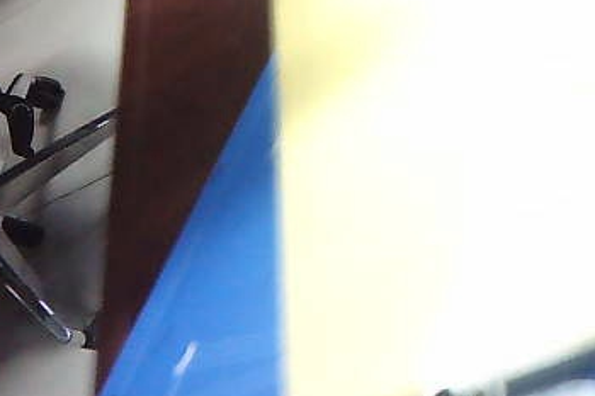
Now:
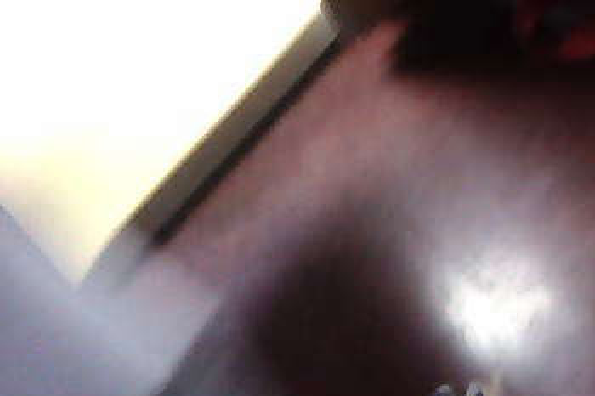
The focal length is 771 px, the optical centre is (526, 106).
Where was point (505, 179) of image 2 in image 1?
out of view
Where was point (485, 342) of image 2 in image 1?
out of view
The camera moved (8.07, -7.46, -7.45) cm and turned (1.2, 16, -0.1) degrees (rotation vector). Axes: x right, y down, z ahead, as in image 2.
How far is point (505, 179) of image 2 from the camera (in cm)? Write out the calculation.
In image 1: out of view, so can't triangulate
Estimated depth ≈ 25.2 cm
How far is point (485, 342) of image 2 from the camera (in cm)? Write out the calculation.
In image 1: out of view, so can't triangulate
Estimated depth ≈ 23.2 cm
